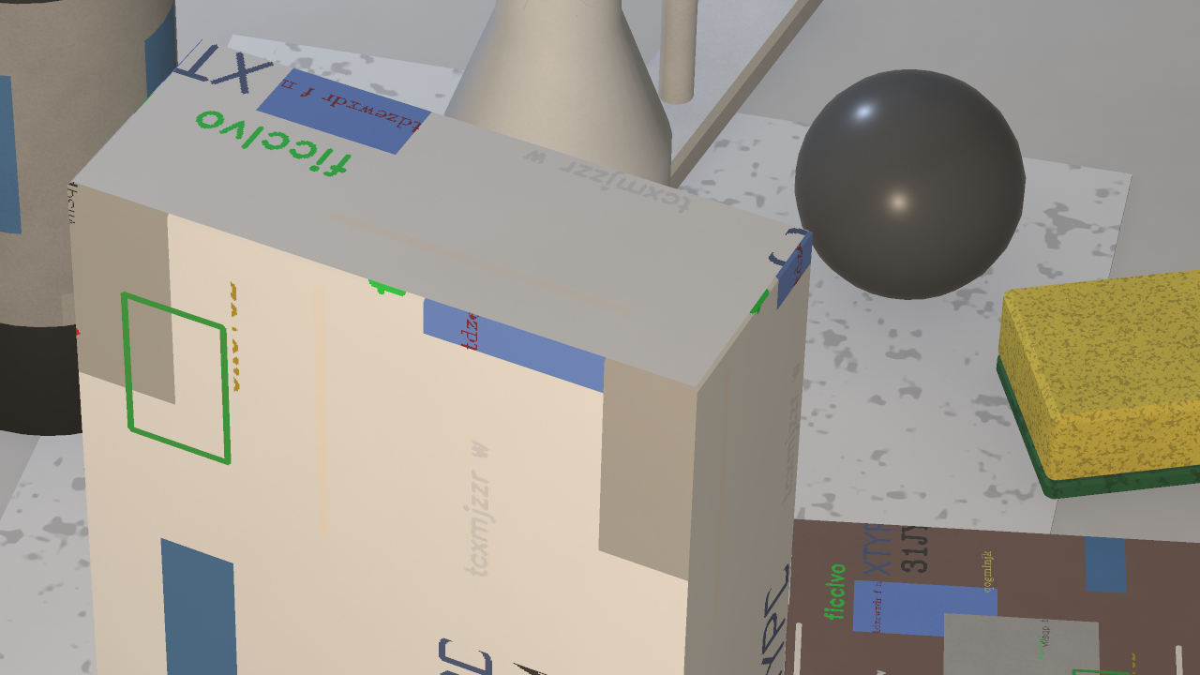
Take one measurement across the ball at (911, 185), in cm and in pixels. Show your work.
True size: about 6.6 cm
Opposite edges: (853, 84), (967, 283)
Apparent size = sqrt((967 - 853)^2 + (283 - 84)^2) = 229 px
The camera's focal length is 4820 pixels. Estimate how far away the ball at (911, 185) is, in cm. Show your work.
Depth = focal length * true size / apparent size = 4820 * 6.6 / 229 = 138.9 cm
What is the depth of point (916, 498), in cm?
134.1
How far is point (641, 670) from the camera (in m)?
1.110
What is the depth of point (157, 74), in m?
1.297
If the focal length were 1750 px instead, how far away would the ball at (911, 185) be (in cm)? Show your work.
Depth = focal length * true size / apparent size = 1750 * 6.6 / 229 = 50.4 cm
